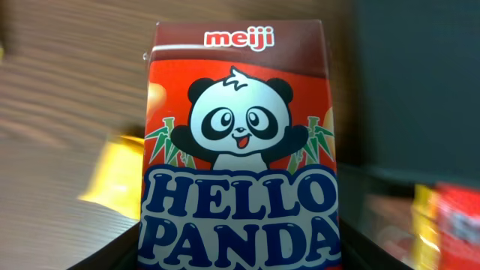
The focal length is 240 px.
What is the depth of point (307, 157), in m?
0.067
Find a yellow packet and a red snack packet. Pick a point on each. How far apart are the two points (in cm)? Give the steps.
Yellow packet: pixel (114, 190), depth ≈ 20.4 cm
Red snack packet: pixel (241, 198), depth ≈ 6.4 cm
Gap across the image ≈ 11.2 cm
Depth gap = 20.4 - 6.4 = 14.0 cm
Total distance = √(gap across the image² + depth gap²) = √(11.2² + 14.0²) = 17.9 cm
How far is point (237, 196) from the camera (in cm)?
6.4
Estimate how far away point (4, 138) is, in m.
0.225
